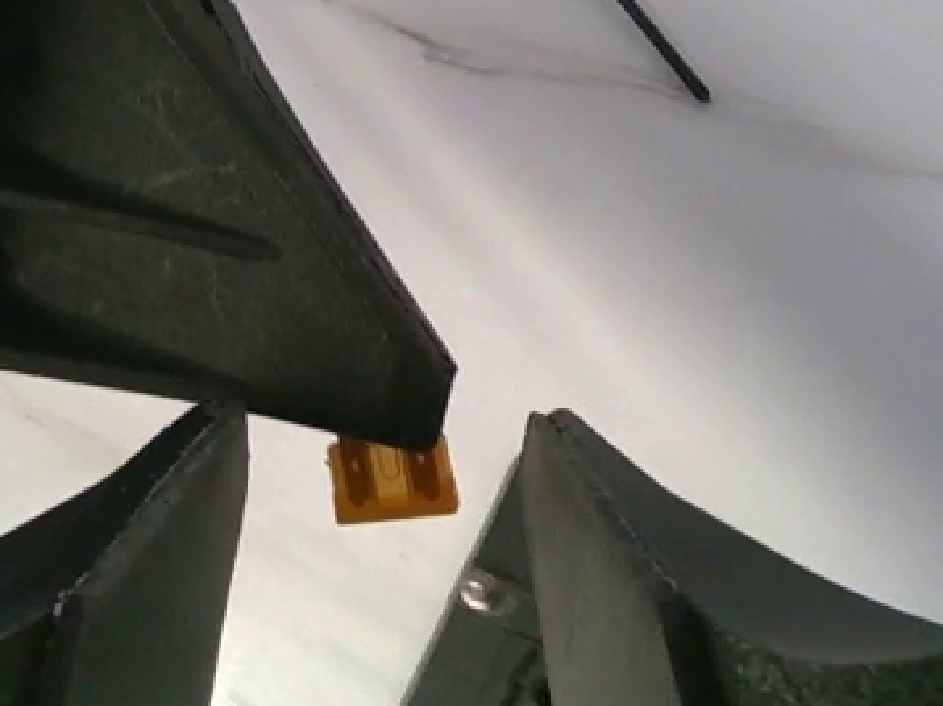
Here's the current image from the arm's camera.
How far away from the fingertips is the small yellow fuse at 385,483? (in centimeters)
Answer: 1.2
